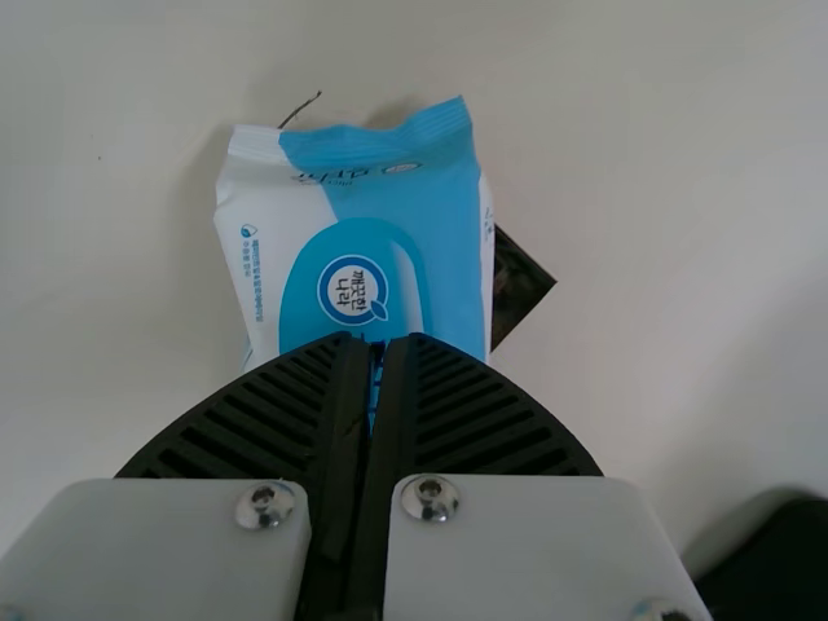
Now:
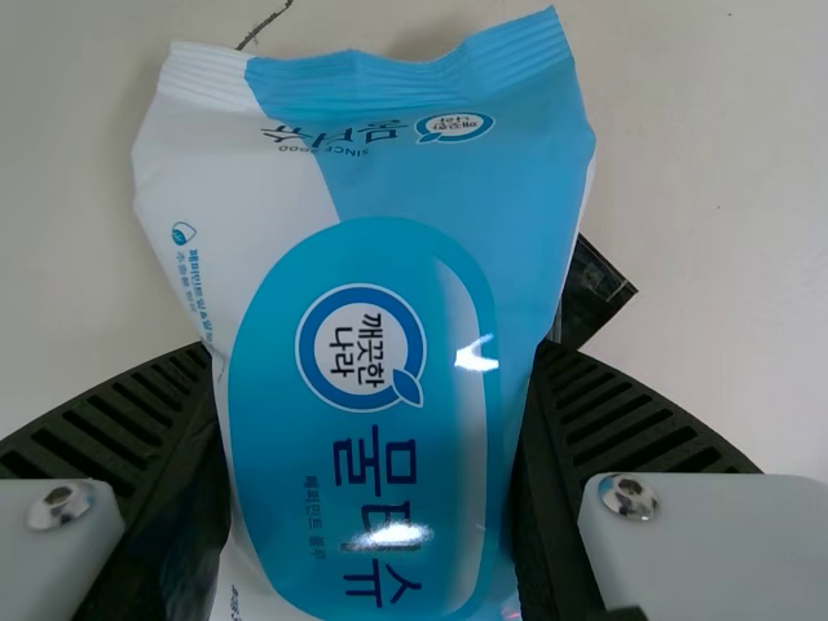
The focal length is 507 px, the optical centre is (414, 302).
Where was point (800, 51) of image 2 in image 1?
[626, 122]
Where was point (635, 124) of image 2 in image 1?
[528, 167]
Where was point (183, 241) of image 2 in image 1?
[248, 235]
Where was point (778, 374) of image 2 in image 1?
[637, 333]
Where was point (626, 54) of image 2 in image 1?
[519, 124]
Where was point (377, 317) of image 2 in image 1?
[360, 272]
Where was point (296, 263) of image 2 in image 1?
[317, 245]
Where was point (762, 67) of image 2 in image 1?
[604, 132]
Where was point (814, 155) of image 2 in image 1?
[643, 186]
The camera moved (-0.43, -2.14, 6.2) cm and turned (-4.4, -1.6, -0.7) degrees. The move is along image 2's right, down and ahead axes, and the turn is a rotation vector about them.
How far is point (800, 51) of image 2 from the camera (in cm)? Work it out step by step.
Same point in image 1: (626, 122)
Lens distortion: small
Corrected for the turn = (626, 122) rotated by (4.4, 1.6, 0.7) degrees = (652, 77)
Shift in x = 652 - 800 = -148 px
Pixels from centre = 652 - 414 = 238 px
Depth = (focal length × move right - pixels from centre × move ahead) / shift = (507 × (-0.43) - 238 × 6.2) / (-148) = (-218.01 - 1475.6) / (-148) = -1693.61 / (-148) = 11.4 cm
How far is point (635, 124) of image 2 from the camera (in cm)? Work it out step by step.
Same point in image 1: (528, 167)
Lens distortion: small
Corrected for the turn = (528, 167) rotated by (4.4, 1.6, 0.7) degrees = (548, 125)
Shift in x = 548 - 635 = -87 px
Pixels from centre = 548 - 414 = 134 px
Depth = (focal length × move right - pixels from centre × move ahead) / shift = (507 × (-0.43) - 134 × 6.2) / (-87) = (-218.01 - 830.8) / (-87) = -1048.81 / (-87) = 12.1 cm
